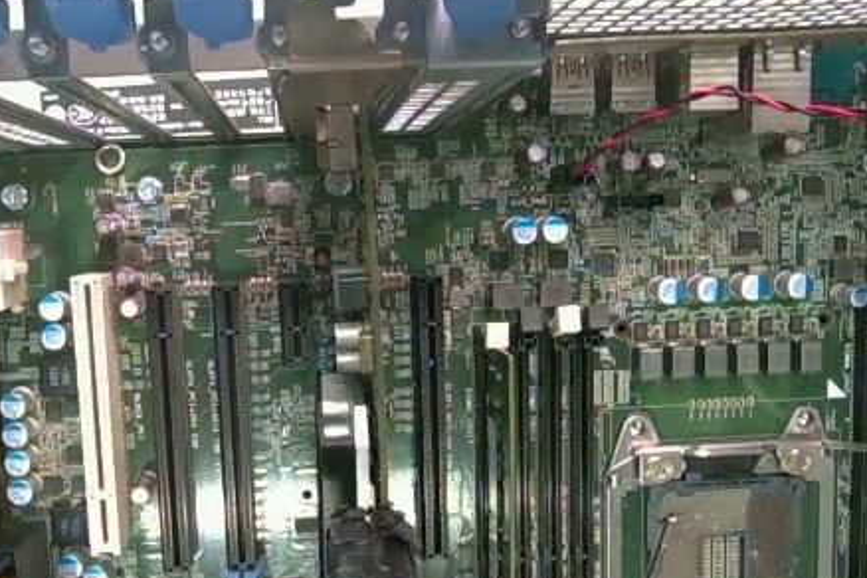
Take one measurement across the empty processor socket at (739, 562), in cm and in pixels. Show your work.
Actual size ≈ 4.7 cm
Edge pixels: (659, 561), (797, 564)
Size in pixels = sqrt((797 - 659)^2 + (564 - 561)^2) = 138 px
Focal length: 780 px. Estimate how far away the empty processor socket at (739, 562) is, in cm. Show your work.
Depth = focal length * actual size / size in pixels = 780 * 4.7 / 138 = 26.6 cm
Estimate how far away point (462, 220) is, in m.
0.244
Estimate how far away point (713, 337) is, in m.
0.248
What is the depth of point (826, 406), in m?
0.251
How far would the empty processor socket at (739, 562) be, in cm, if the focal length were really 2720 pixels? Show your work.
Depth = focal length * actual size / size in pixels = 2720 * 4.7 / 138 = 92.6 cm
